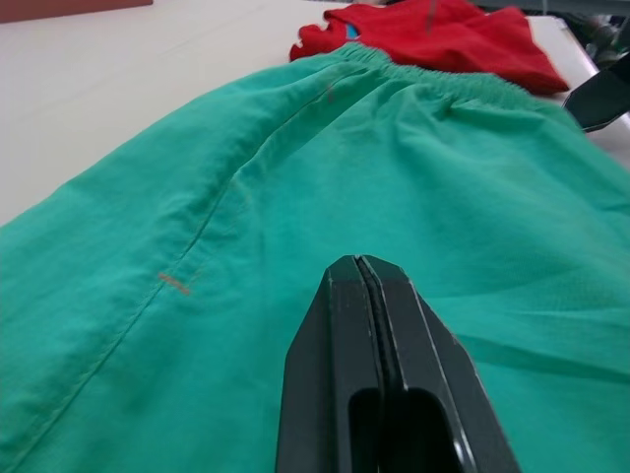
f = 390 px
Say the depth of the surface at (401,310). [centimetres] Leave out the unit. 6.6
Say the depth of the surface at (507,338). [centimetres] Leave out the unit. 9.1
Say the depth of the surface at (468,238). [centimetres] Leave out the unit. 11.6
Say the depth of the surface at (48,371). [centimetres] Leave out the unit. 7.5
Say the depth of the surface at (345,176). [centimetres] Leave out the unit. 14.0
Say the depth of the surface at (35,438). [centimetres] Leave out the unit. 6.9
